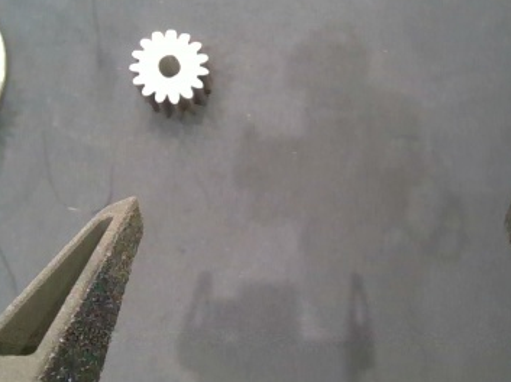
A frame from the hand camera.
Tell me if the smaller gear seen at x=172, y=71 is wider than 4.5 inches.
A) Yes
B) No
B)
